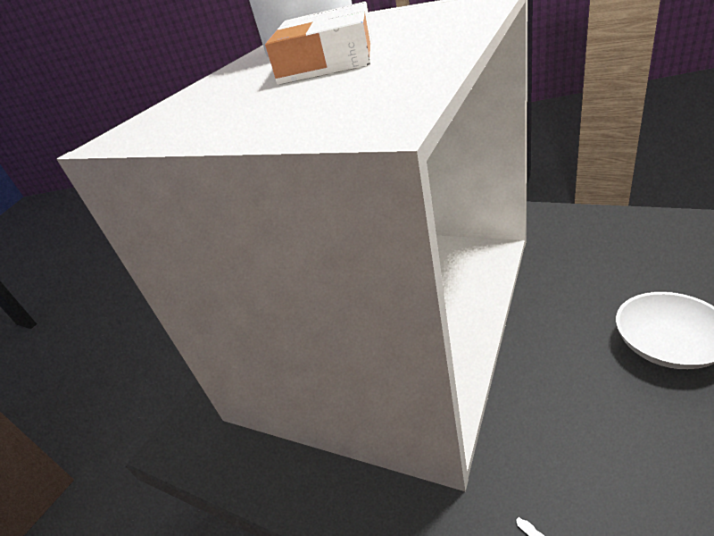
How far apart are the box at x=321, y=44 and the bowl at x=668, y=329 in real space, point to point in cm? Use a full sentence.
In the real scene, the box at x=321, y=44 and the bowl at x=668, y=329 are separated by 42.2 cm, point to point.
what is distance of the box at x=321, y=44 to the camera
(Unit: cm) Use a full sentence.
Along the camera's viewing axis, the box at x=321, y=44 is 33.4 cm out.
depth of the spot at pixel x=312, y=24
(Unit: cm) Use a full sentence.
The camera is separated from the spot at pixel x=312, y=24 by 35.7 cm.
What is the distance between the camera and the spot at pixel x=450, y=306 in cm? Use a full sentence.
Looking through the camera, the spot at pixel x=450, y=306 is about 54.6 cm away.
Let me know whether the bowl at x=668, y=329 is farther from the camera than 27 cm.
yes
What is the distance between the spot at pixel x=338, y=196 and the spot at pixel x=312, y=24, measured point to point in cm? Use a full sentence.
A string stretched from the spot at pixel x=338, y=196 to the spot at pixel x=312, y=24 would measure 18.9 cm.
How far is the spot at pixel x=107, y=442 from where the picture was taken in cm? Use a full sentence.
The camera sees the spot at pixel x=107, y=442 at a depth of 152.3 cm.
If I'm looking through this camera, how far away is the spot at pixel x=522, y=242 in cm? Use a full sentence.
The spot at pixel x=522, y=242 appears at a camera distance of 61.3 cm.
